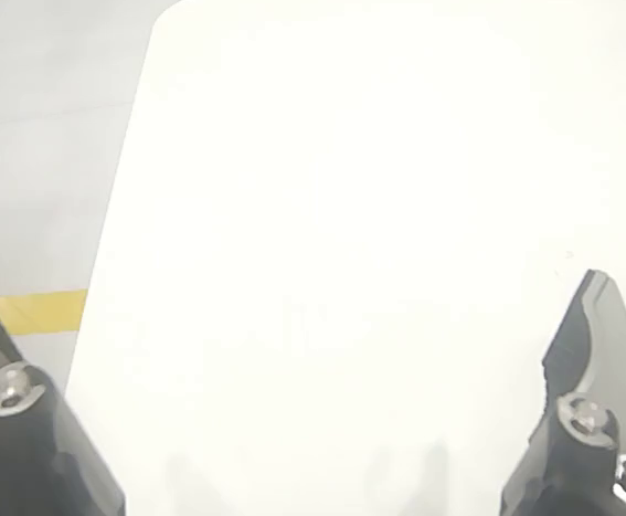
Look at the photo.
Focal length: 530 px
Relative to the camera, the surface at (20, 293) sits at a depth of 126 cm.
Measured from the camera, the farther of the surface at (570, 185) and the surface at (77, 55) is the surface at (77, 55).
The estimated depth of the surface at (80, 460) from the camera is 8 cm.
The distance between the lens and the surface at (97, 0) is 194 cm.
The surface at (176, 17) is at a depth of 52 cm.
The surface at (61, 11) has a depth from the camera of 194 cm.
